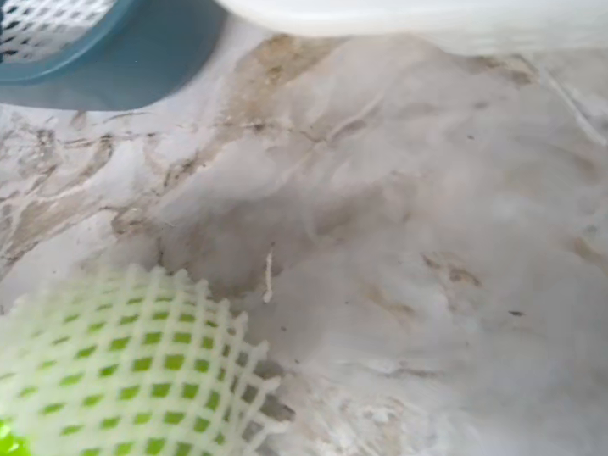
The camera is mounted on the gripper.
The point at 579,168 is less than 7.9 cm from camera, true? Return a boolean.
false

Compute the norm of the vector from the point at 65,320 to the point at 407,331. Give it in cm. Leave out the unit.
10.1

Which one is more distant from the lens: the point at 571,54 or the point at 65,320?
point at 571,54

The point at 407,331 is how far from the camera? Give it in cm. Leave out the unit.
18.5

